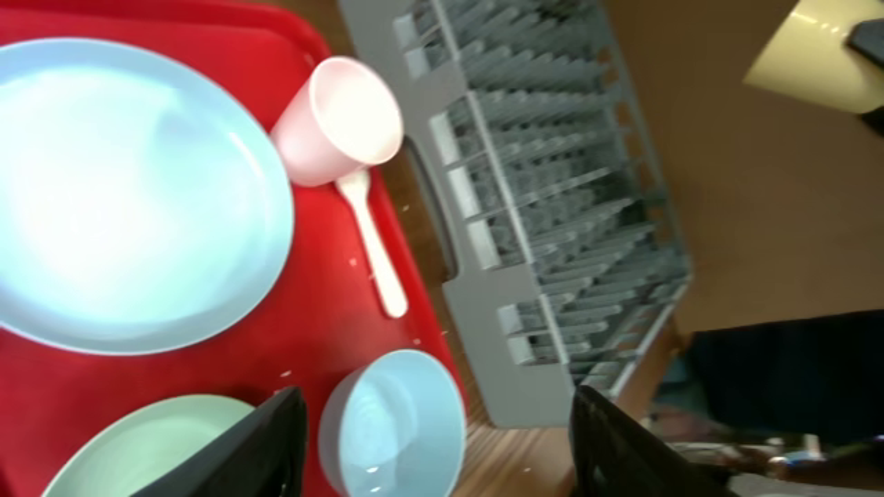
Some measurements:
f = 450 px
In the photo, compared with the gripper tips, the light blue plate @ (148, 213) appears higher.
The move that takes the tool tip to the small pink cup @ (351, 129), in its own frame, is 67 mm to the left, 7 mm up and 262 mm forward.
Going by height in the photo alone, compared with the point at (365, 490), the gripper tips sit higher.
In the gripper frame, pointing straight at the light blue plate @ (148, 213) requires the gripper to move down.
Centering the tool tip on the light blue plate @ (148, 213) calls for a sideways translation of 180 mm to the left.
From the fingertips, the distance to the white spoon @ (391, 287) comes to 297 mm.
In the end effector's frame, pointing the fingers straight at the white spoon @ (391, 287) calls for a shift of 44 mm to the left and 129 mm down.
